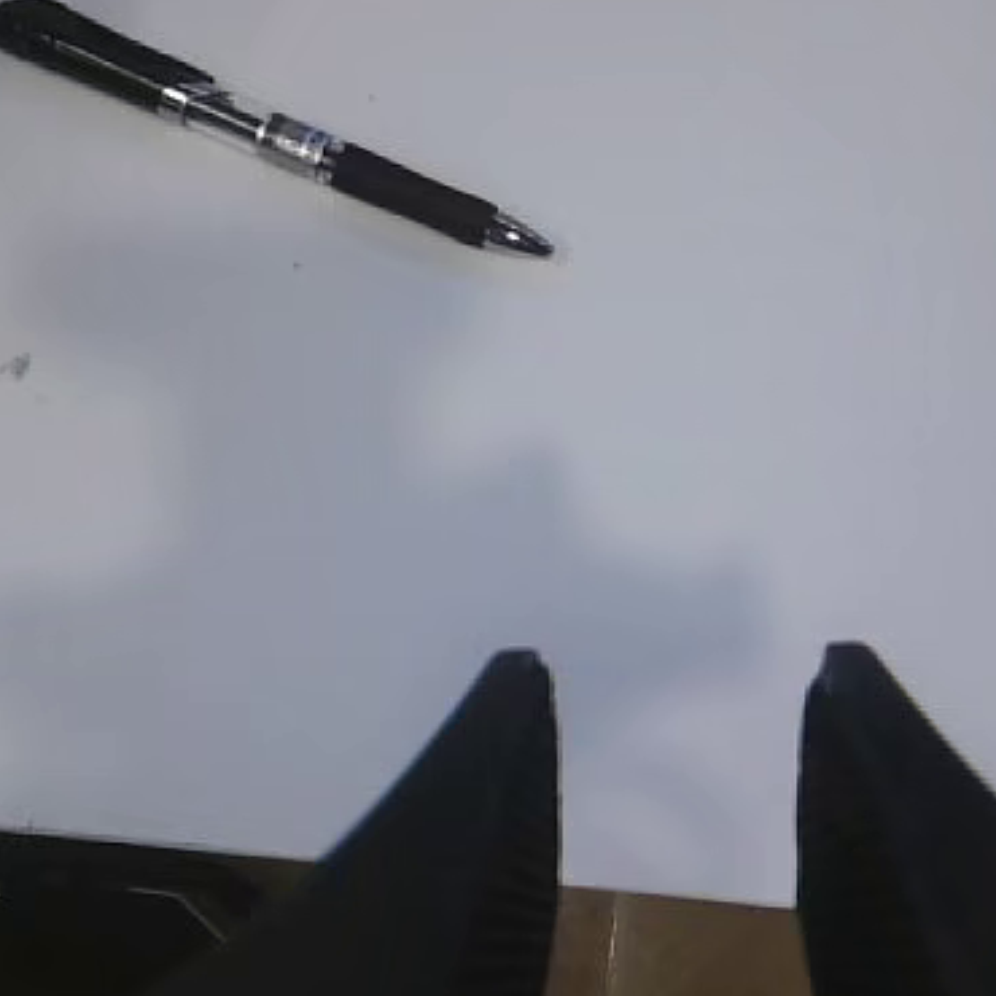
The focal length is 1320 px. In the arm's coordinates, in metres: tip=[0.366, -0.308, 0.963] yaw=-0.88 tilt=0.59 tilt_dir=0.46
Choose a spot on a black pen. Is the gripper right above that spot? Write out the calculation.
Black pen: pixel (39, 30)
Where the gripper would land: (536, 640)
Gap right in the image ≈ -0.115 m
Gap up in the image ≈ 0.140 m
Image right, in the arm's axes = (cos(yaw), sin(yaw)) = (cos(-0.88), sin(-0.88)) = (0.637, -0.771)
Image up, in the arm's axes = (-sin(yaw), cos(yaw)) = (0.771, 0.637)
Move = gap right × image right + gap up × image up = -0.115 × (0.637, -0.771) + 0.140 × (0.771, 0.637) = (0.035, 0.178) m
Target = tip + move = (0.366, -0.308) + (0.035, 0.178) = (0.401, -0.130) m
Length of the move = √(0.035² + 0.178²) = 0.181 m
Lined up (within 0.02 m)? 0.181 ≥ 0.02, so no
